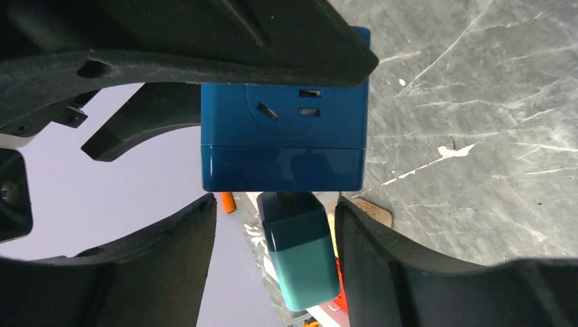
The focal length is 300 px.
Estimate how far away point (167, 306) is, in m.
0.084
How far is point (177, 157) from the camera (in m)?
0.748
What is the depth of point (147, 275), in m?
0.072
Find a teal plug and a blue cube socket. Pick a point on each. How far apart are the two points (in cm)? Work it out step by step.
Teal plug: at (292, 211), depth ~ 11.7 cm
Blue cube socket: at (283, 133), depth ~ 10.2 cm
Offset in the image plane ~ 3.0 cm
Depth offset = 11.7 - 10.2 = 1.5 cm
Total distance = sqrt(offset in the image plane**2 + depth offset**2) = sqrt(3.0**2 + 1.5**2) = 3.4 cm
